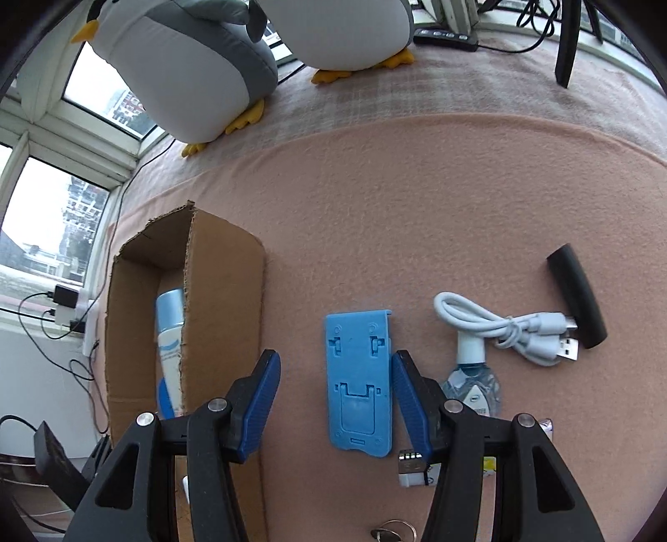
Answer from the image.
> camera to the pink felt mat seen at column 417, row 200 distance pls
Looks like 14cm.
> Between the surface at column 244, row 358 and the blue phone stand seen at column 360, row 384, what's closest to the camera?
The blue phone stand seen at column 360, row 384 is closer.
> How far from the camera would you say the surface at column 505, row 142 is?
I'd say 12cm.
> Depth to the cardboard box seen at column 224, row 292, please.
I'd estimate 13cm.
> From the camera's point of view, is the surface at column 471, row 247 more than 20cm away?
no
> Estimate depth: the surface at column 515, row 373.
Close to 10cm.
